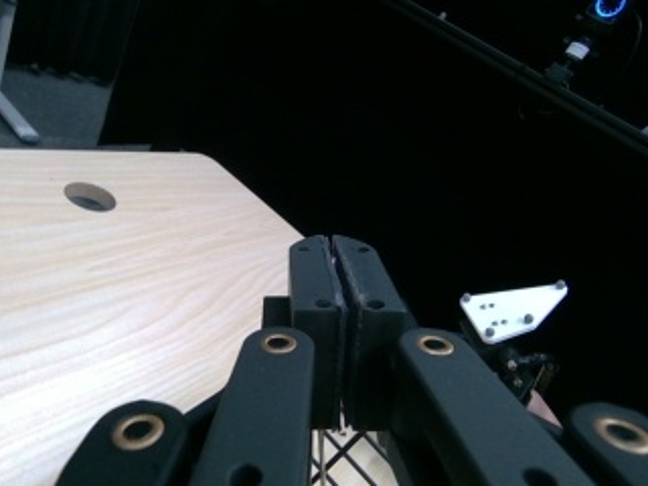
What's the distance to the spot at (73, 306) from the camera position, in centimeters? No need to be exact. 31
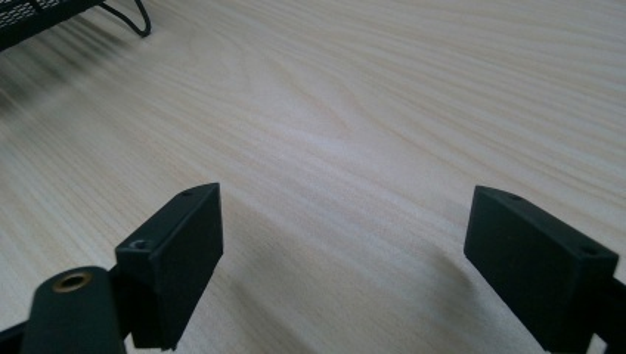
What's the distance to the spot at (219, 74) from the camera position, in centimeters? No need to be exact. 17
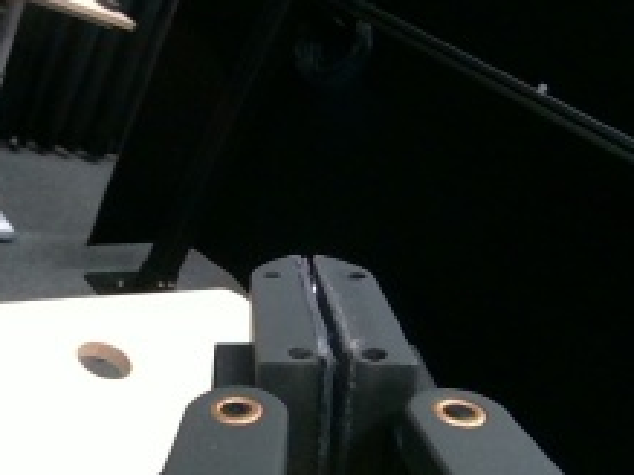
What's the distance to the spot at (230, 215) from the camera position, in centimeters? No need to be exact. 187
